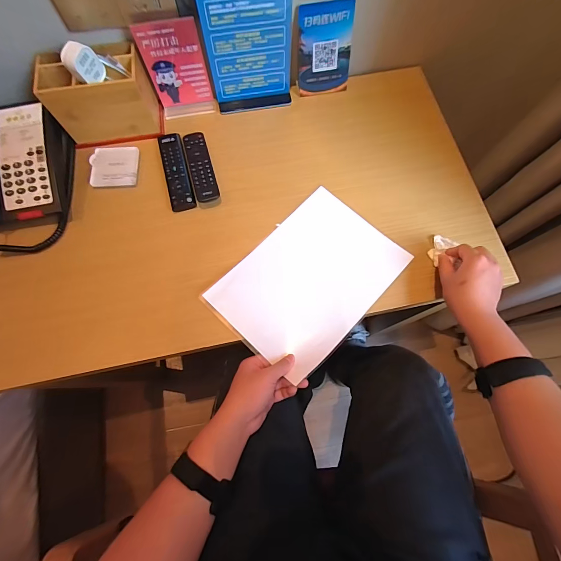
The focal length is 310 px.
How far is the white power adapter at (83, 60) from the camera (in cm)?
48.7
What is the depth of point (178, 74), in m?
0.53
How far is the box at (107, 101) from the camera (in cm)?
55.9
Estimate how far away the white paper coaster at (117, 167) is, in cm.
58.3
